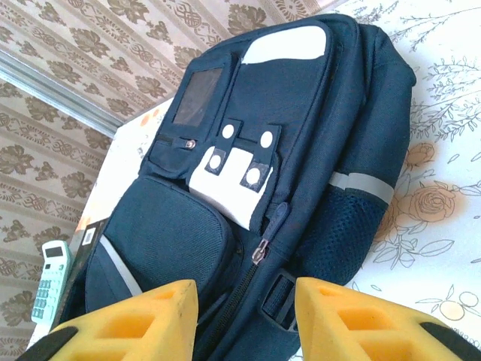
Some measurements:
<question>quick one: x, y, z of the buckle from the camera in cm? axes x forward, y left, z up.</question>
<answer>(19.3, -2.2, -8.4)</answer>
